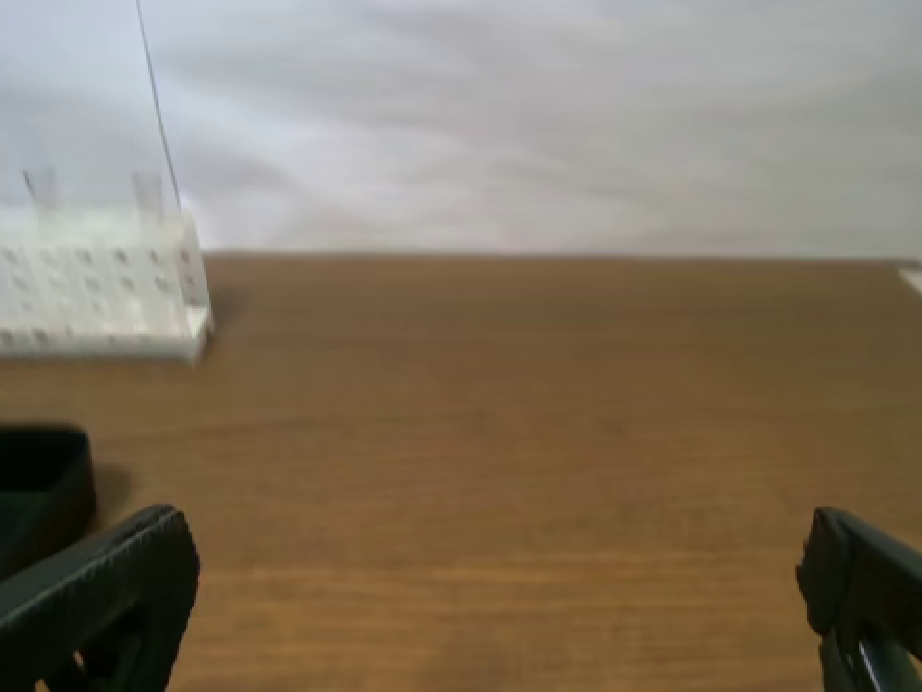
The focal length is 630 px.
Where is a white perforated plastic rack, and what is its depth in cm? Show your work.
Location: (20, 279)
Endpoints: (48, 210), (48, 354)
Size in the image = 354 − 210 = 144 px
Physical size ≈ 9.9 cm
Depth = focal length × physical size ÷ size in the image = 630 × 9.9 ÷ 144 = 43.3 cm
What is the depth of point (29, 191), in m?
0.560
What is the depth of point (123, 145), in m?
0.549
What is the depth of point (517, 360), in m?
0.473
